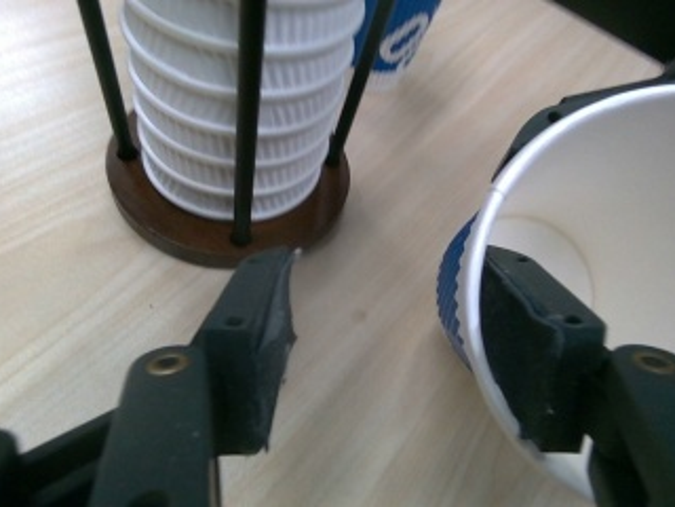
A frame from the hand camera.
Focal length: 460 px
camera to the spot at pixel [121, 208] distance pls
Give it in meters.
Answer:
Depth: 0.185m.
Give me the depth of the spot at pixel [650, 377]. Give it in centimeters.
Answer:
6.3cm, roughly.
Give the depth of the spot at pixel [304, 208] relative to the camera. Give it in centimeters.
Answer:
The depth is 20.1cm.
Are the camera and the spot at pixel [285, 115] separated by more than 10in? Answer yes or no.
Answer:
no
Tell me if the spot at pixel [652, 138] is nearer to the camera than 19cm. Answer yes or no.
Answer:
yes
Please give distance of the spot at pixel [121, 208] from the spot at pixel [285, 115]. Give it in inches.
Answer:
Just about 3.3in.
